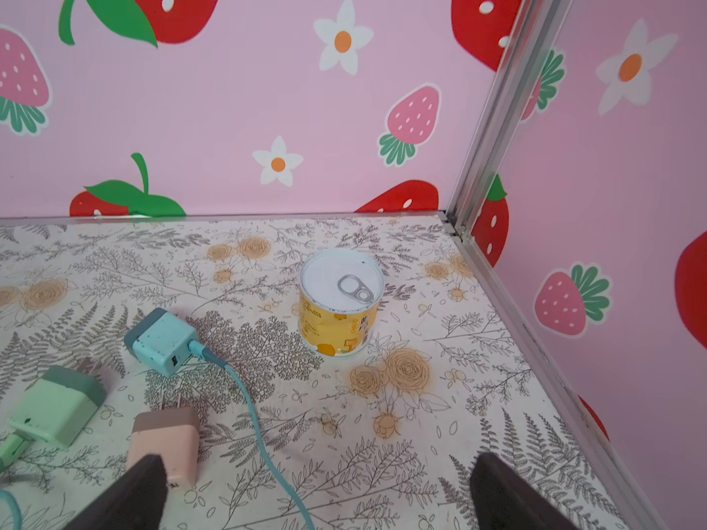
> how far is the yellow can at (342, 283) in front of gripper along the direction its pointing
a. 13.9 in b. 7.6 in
b.
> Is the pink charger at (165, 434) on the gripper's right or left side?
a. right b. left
b.
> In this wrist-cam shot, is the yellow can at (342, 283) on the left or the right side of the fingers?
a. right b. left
a.
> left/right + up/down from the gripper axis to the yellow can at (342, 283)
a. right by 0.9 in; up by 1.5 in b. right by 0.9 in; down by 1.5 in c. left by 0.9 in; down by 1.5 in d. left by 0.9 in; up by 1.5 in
b.
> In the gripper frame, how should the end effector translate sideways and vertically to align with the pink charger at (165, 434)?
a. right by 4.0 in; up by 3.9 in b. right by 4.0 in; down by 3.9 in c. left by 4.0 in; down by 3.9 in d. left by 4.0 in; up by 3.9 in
c.
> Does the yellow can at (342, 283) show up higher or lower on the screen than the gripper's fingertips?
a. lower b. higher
b.
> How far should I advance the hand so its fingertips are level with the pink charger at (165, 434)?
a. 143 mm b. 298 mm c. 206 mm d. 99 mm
d.
